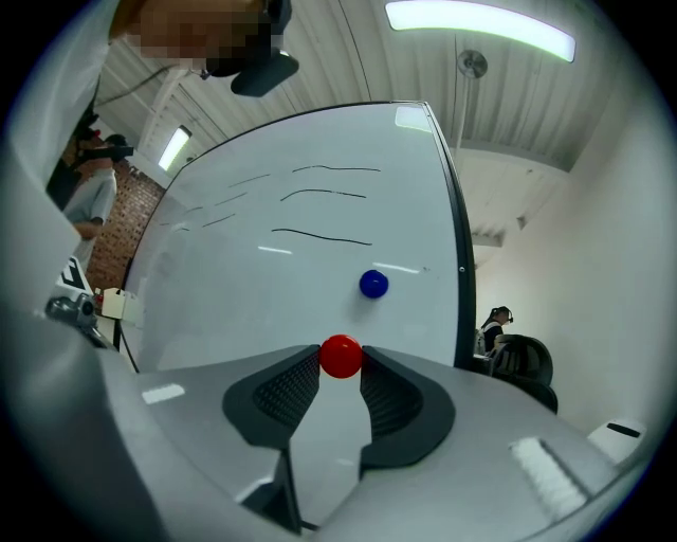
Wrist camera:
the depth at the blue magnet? About 15.4cm from the camera.
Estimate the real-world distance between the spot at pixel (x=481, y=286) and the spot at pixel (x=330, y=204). About 317.3cm.
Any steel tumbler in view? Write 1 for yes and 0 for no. 0
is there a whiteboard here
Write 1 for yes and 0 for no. 1
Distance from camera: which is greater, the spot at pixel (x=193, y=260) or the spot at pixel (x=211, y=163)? I'd go with the spot at pixel (x=211, y=163).
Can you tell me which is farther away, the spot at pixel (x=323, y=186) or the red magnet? That's the spot at pixel (x=323, y=186).
